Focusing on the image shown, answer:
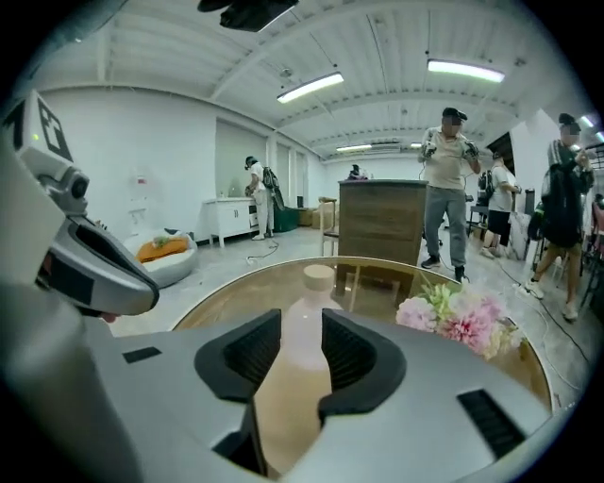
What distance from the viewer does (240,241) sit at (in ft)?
8.21

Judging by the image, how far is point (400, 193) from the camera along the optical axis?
620 millimetres

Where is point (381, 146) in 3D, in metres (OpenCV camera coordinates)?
(2.707, -2.960, 3.741)

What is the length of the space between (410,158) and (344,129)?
2.36m

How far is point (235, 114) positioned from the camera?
93.14 inches

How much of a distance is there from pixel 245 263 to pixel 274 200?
4.840 ft

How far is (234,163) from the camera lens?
2.70 metres

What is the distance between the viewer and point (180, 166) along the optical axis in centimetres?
180.9

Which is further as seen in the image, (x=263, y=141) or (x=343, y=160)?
(x=343, y=160)

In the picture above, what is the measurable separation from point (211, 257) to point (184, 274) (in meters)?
0.60

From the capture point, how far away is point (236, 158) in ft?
8.88

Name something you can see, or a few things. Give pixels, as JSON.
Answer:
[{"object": "round glass worktop", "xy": [252, 296]}, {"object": "small container", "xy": [317, 286]}]

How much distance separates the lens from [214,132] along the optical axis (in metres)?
2.13

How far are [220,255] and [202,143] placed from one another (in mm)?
2063

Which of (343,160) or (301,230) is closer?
(301,230)

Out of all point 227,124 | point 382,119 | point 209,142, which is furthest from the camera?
point 382,119

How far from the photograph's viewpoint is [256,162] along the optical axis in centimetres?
239.6

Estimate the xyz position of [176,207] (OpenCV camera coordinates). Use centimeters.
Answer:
(-198.5, -50.9, 187.7)
